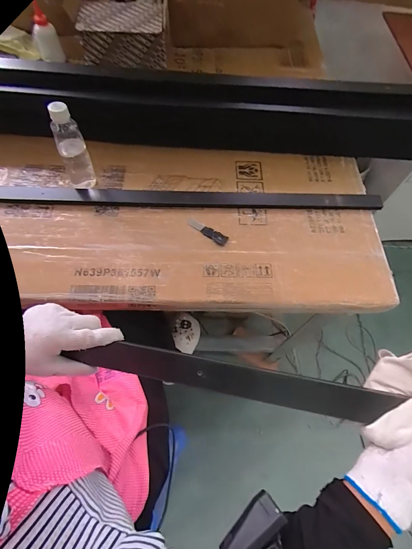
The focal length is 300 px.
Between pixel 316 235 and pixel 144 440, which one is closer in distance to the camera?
pixel 144 440

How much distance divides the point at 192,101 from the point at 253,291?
0.41m

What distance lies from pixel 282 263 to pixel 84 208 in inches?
16.66

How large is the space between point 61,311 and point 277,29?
915 millimetres

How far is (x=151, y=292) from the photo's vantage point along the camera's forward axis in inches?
22.22

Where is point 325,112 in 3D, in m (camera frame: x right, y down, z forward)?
(0.259, -0.353, 0.657)

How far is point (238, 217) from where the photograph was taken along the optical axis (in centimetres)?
65.1

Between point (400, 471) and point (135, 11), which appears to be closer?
point (400, 471)

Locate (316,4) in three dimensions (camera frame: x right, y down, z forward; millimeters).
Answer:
(321, -784, 880)

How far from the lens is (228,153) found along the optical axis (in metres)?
0.73

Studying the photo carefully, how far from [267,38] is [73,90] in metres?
0.57

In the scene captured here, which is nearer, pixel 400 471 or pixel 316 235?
pixel 400 471

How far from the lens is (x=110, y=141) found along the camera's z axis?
0.71 m

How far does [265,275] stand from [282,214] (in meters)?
0.15

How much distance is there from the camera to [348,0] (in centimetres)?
88.1

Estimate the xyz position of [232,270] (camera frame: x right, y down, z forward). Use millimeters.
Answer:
(52, -8, 600)

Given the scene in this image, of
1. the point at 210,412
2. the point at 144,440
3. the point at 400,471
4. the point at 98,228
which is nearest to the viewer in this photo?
the point at 400,471

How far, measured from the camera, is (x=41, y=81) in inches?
23.51

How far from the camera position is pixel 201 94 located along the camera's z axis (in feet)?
2.03

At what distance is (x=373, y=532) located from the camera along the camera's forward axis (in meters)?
0.29

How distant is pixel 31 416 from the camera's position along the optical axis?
30.2cm

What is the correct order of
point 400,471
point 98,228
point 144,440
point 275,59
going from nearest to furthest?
point 400,471 → point 144,440 → point 98,228 → point 275,59

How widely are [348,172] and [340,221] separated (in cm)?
15.0
